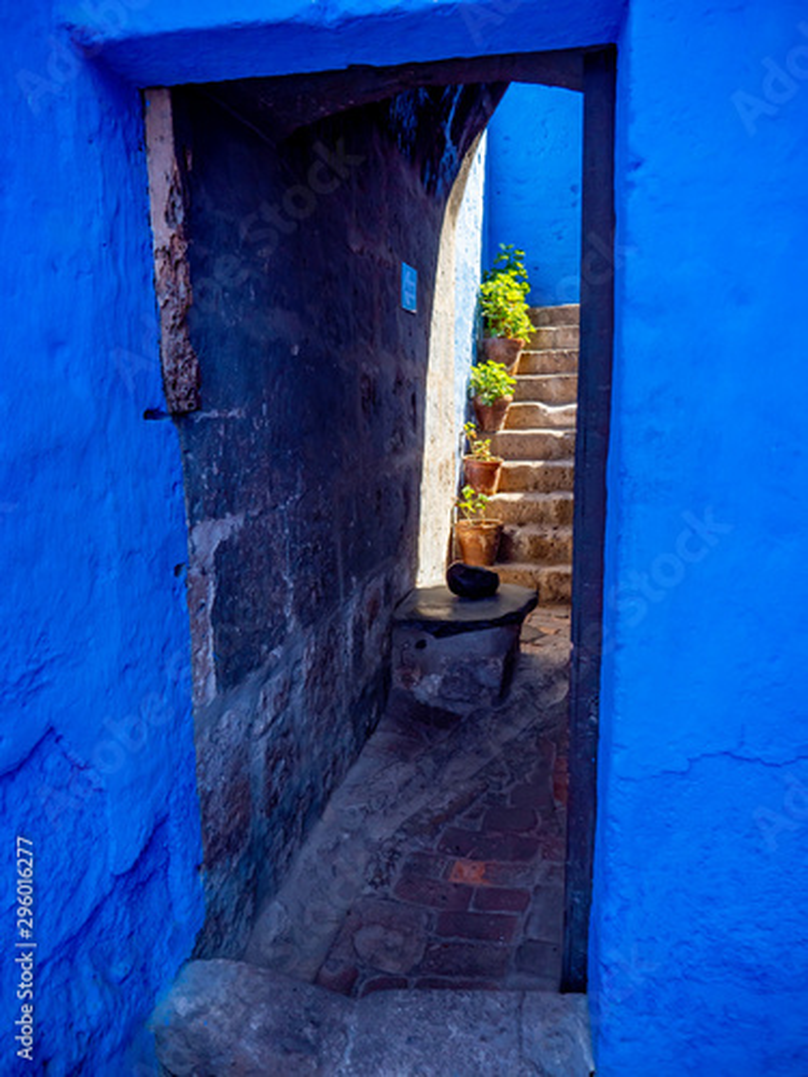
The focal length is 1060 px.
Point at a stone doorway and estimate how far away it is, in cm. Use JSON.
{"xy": [285, 457], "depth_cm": 287.7}
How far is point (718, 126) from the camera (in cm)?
197.9
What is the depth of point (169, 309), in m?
2.331
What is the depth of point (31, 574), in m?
2.063
